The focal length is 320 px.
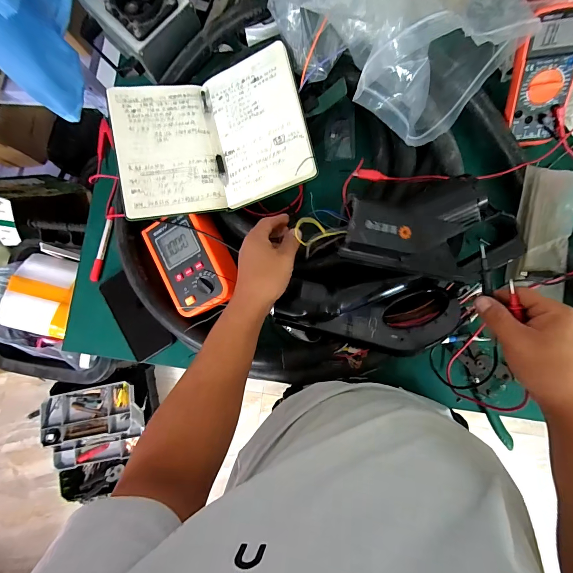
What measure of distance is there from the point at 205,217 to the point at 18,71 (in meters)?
0.422

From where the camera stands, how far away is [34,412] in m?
1.392

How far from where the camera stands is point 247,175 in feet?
1.537

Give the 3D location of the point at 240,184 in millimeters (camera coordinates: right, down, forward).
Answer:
(-69, -152, 472)

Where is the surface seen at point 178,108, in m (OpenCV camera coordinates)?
(-0.168, -0.275, 0.489)

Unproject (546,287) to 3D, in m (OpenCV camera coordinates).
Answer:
(0.382, 0.002, 0.465)

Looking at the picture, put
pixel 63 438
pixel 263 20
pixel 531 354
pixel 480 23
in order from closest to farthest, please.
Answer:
pixel 531 354, pixel 480 23, pixel 263 20, pixel 63 438

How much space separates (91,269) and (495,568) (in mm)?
654

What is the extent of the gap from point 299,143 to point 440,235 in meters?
0.230

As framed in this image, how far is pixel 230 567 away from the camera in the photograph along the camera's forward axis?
178 mm

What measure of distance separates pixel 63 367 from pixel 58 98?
2.248 feet

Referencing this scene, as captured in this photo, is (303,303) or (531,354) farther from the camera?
(303,303)

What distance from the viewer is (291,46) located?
466 mm

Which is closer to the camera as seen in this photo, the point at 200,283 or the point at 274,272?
the point at 274,272

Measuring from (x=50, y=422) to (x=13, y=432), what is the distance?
34.7cm

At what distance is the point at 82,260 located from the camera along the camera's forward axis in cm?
58.5

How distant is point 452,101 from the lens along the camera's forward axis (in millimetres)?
468

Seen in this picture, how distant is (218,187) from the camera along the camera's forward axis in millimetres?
475

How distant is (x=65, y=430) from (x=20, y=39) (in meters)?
1.271

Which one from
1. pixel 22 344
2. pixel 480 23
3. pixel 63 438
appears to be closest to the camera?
pixel 480 23

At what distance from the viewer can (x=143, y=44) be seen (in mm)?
497

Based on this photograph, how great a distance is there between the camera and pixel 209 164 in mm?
480

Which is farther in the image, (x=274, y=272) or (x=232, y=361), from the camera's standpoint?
(x=274, y=272)
